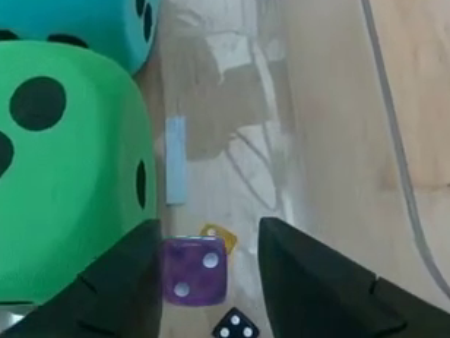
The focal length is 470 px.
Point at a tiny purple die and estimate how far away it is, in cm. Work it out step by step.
Pixel: (193, 264)
Edge pixels: (194, 237), (194, 305)
Size in pixels = 305 - 237 = 68 px
Real size ≈ 1.4 cm
Distance from the camera = focal length × real size / size in pixels = 470 × 1.4 / 68 = 9.7 cm
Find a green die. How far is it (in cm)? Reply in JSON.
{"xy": [6, 192], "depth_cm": 12.7}
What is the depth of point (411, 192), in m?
0.199
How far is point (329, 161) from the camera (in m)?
0.207
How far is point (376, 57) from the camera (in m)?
0.223
